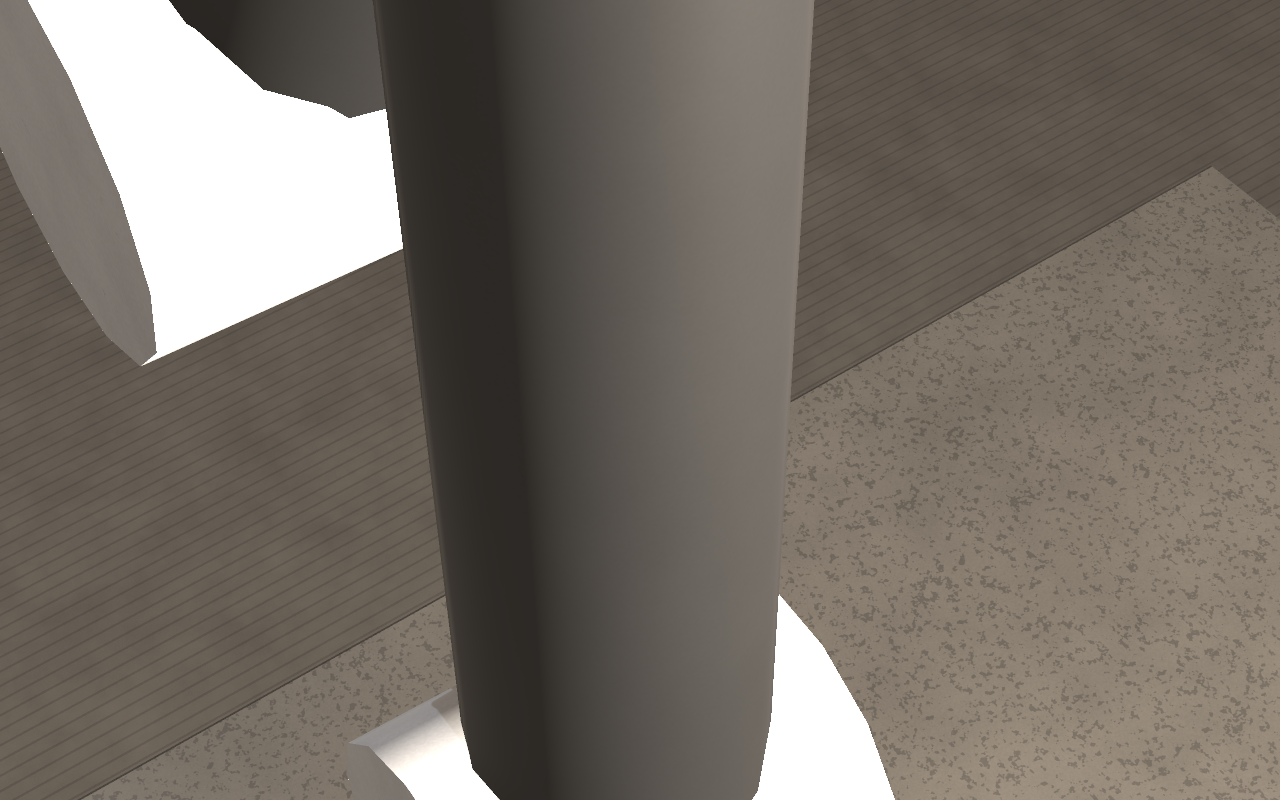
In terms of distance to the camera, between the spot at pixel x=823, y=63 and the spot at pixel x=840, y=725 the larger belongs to the spot at pixel x=823, y=63.
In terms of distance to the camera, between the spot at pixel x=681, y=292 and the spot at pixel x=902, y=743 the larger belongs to the spot at pixel x=902, y=743.
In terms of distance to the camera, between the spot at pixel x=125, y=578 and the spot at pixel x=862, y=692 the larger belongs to the spot at pixel x=125, y=578.
